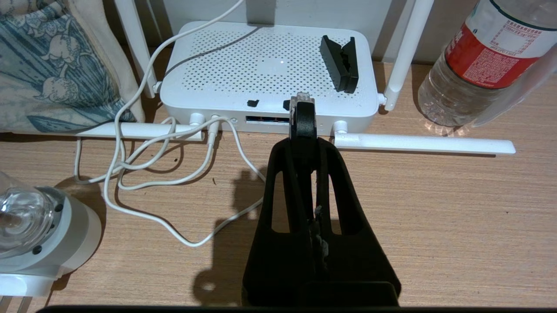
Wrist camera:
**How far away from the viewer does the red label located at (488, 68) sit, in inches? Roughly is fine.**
Around 9 inches.

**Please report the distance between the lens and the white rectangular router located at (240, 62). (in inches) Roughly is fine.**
Maybe 11 inches.

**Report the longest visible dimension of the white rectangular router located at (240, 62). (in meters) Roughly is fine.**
It measures roughly 0.20 meters.

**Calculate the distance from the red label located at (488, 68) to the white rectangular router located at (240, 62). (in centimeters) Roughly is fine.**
They're about 21 centimeters apart.

